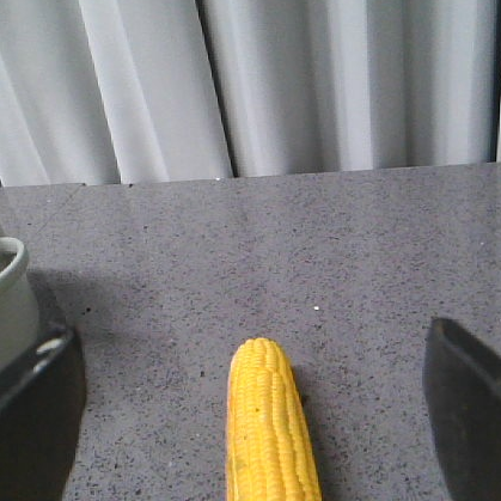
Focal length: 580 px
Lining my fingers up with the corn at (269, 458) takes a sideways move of 0.010 metres right.
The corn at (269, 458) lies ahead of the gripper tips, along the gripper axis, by 0.141 metres.
